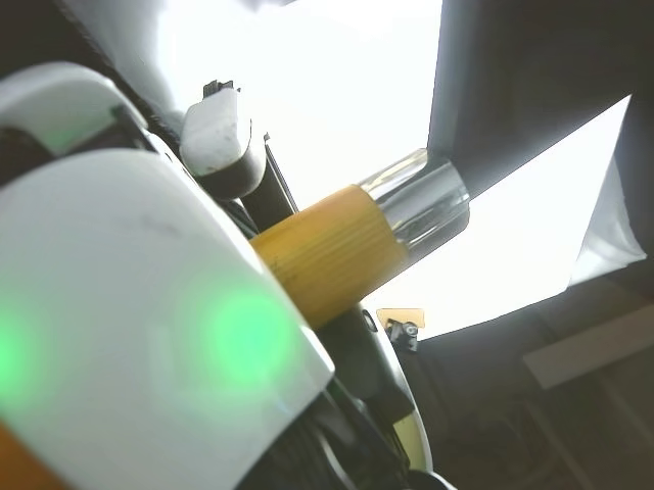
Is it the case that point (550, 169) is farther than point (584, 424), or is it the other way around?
point (584, 424)

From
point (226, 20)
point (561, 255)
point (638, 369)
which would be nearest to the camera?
point (226, 20)

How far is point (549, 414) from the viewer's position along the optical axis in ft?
6.163

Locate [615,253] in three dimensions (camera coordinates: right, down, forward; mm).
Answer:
(518, -40, 620)

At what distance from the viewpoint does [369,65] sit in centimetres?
33.7

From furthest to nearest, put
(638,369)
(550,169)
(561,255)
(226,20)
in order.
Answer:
(638,369)
(561,255)
(550,169)
(226,20)

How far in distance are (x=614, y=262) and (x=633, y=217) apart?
0.101 metres

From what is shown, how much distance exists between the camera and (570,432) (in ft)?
5.968

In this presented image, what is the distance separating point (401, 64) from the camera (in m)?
0.341

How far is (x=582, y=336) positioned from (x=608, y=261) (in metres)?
1.543

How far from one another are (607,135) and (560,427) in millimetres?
1944

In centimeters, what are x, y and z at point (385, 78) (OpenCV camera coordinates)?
(4.7, -20.6, 34.9)

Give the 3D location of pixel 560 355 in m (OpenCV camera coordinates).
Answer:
(1.257, 0.462, 1.894)

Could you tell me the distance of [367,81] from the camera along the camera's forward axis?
34.8cm

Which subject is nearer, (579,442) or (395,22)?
(395,22)

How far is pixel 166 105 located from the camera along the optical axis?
328 mm

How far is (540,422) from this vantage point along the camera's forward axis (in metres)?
1.886

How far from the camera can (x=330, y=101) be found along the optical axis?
35.8 cm

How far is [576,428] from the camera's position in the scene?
1813 mm

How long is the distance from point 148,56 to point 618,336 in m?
2.343

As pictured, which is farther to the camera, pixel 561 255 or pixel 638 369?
pixel 638 369

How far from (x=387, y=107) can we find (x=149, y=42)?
236 mm

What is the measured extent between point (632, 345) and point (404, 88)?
2159 mm
